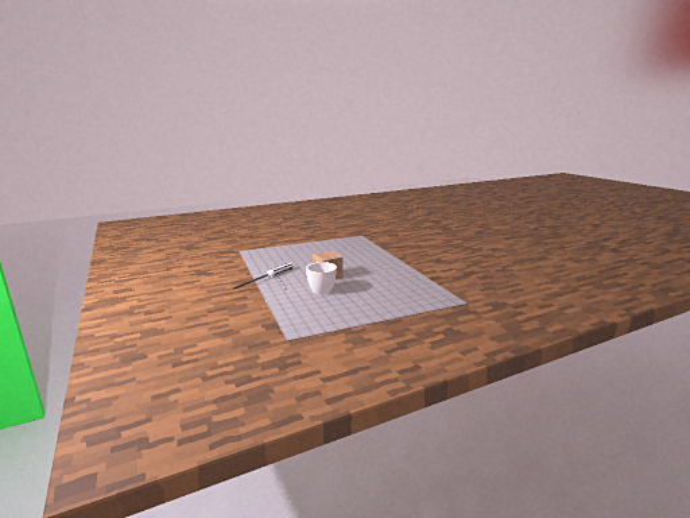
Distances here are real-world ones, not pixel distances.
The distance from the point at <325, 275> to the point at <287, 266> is 5.6 inches.
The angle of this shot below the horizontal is 20 degrees.
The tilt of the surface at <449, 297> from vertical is 89 degrees.
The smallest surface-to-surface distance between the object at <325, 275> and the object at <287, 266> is 3.5 inches.
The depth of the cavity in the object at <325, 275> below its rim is 1.4 inches.
